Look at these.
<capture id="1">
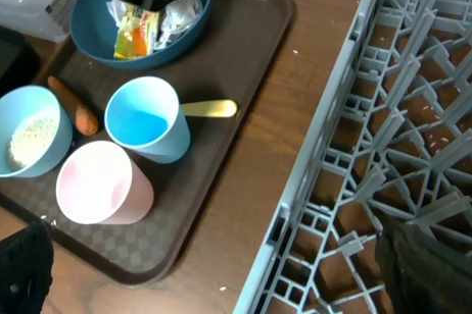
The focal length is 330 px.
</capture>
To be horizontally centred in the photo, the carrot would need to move right.
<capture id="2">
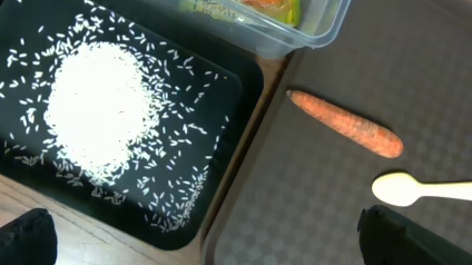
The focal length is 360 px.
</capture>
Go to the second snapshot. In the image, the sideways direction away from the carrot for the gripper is left.
